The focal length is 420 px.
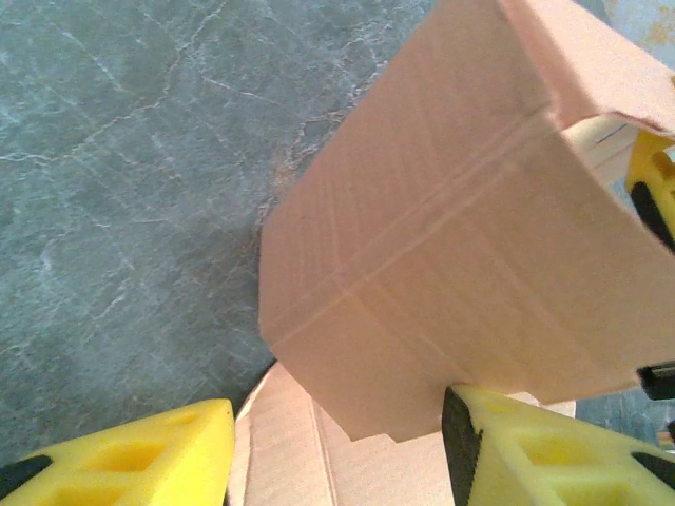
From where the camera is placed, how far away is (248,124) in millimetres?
154

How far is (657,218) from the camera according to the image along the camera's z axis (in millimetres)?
140

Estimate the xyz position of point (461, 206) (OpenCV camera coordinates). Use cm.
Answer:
(2.1, -0.8, 6.7)

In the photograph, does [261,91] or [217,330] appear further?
[261,91]

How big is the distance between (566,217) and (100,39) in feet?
0.465

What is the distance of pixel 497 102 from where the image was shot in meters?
0.062

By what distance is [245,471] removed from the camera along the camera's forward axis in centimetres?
12.3

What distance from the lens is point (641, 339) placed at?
7.0 cm

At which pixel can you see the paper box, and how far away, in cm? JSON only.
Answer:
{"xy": [454, 242], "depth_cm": 7.2}

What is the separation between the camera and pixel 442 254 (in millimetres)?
74

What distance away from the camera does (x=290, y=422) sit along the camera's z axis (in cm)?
13.7

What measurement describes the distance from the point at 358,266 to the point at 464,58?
4.3 centimetres

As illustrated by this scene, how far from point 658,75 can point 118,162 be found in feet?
0.527

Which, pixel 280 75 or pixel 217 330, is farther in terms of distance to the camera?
pixel 280 75

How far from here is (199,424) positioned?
7.6cm

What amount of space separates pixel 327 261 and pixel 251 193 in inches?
2.55

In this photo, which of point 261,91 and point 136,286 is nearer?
point 136,286

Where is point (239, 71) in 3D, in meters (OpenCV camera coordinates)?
(-0.035, -0.070, 0.158)
